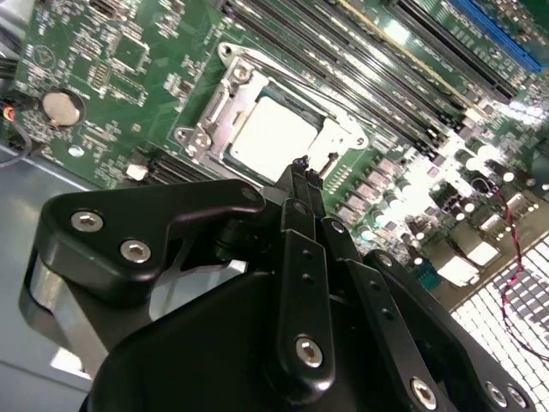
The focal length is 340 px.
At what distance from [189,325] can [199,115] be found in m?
0.159

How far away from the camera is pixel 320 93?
0.637ft

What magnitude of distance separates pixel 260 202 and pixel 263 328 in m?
0.047

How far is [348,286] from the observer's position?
95 mm

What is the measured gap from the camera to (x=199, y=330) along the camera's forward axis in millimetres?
66

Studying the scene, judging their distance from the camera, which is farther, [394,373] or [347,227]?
[347,227]

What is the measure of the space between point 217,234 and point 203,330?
4.3cm

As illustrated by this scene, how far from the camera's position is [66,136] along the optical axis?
210mm

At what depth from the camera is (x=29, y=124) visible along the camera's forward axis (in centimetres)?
20.6

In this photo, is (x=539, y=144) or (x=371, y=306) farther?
(x=539, y=144)

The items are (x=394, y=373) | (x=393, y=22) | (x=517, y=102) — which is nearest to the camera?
(x=394, y=373)

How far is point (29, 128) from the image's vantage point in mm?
207

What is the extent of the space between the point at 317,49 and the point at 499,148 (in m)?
0.131

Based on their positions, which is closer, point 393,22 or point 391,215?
point 393,22

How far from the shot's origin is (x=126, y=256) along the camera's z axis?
0.069 metres

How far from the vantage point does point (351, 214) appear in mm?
228

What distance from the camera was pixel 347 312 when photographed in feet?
0.293

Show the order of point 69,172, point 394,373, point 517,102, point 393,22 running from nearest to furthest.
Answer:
point 394,373 < point 393,22 < point 517,102 < point 69,172

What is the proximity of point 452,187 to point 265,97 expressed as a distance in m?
0.135

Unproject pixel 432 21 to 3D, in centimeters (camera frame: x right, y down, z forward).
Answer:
(8.1, -9.3, 17.1)

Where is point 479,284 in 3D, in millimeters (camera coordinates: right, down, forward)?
(135, 53, 221)

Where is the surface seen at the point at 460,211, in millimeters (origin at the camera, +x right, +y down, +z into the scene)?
(123, 5, 222)

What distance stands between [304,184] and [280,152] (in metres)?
0.061
